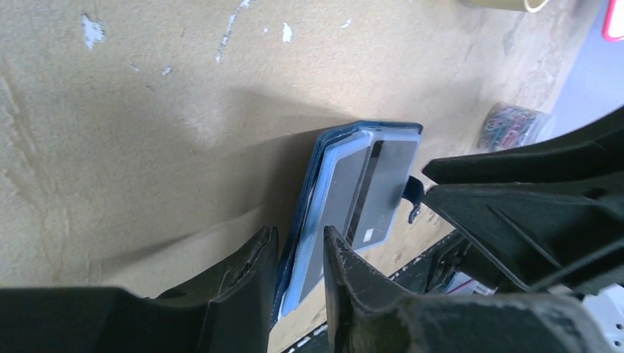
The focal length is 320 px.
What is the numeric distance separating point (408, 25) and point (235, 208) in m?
0.147

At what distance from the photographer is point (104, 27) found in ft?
0.301

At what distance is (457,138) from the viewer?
1.033 ft

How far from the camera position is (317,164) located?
0.503ft

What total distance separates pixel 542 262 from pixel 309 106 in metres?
0.159

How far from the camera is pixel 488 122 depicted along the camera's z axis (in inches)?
13.76

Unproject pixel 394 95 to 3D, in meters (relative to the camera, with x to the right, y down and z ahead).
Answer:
(0.051, -0.055, 0.207)

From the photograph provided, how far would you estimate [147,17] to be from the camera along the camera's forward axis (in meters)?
0.098

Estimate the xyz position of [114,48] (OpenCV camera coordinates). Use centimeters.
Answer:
(-6.2, -4.0, 9.5)

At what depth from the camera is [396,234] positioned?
0.310 metres

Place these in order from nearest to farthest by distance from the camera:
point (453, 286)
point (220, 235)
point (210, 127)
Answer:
point (210, 127) < point (220, 235) < point (453, 286)

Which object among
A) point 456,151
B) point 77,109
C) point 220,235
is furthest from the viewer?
point 456,151

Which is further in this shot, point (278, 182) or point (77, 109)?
point (278, 182)

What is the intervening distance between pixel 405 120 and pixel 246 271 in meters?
0.179

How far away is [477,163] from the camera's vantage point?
20.0 cm

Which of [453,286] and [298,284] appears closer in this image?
[298,284]

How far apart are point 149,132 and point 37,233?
4.7 cm

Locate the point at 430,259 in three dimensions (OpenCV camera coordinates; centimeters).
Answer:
(14.9, 10.5, 41.4)

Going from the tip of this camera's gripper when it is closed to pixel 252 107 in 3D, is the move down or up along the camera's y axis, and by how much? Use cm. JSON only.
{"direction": "up", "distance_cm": 5.7}

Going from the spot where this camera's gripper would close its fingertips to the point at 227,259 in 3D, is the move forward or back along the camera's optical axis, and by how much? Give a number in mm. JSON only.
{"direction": "back", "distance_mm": 50}

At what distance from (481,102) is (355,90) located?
0.678 feet

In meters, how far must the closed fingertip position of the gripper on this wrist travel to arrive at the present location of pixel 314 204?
0.017

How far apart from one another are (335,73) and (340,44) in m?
0.014

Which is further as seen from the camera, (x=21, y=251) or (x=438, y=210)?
(x=438, y=210)

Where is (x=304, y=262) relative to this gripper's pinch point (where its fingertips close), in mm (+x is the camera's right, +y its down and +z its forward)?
(1, 18, 17)

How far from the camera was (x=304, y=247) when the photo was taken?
0.527ft

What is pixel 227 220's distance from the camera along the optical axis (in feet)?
0.507
